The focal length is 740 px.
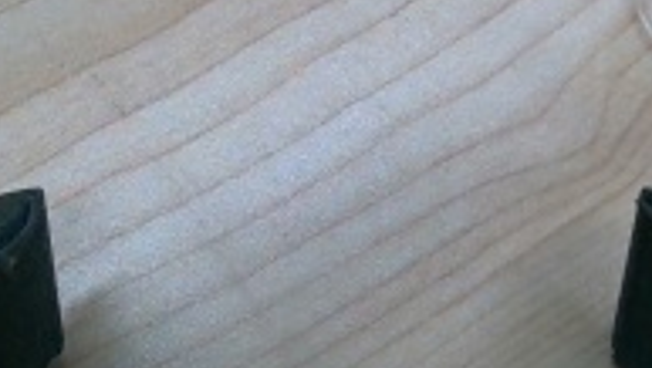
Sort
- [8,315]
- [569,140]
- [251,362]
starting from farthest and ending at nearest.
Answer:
1. [569,140]
2. [251,362]
3. [8,315]

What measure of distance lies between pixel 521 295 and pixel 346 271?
0.026 metres

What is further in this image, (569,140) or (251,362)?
(569,140)

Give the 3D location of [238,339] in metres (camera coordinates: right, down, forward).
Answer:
(-0.012, 0.022, 0.101)

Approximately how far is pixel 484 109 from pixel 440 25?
18 millimetres

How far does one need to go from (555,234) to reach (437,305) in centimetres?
2.2

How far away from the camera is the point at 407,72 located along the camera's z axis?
125mm

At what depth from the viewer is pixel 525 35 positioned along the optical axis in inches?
5.14

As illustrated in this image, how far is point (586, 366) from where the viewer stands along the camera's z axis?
0.102 meters

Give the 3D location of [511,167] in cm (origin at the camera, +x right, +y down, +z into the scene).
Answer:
(2.9, -0.2, 11.7)

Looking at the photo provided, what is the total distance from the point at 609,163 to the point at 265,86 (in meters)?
0.056

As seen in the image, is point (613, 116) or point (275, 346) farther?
point (613, 116)

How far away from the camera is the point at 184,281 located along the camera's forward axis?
0.105 meters

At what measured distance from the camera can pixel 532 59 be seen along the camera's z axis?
128mm

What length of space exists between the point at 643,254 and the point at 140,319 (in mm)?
66

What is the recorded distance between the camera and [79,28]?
0.126 metres

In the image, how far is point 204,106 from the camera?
120mm

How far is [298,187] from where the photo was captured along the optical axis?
113mm

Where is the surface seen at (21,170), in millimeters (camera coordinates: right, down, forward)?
(-47, -2, 112)

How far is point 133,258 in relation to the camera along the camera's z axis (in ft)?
0.347

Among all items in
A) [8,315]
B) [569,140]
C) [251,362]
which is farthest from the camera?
[569,140]
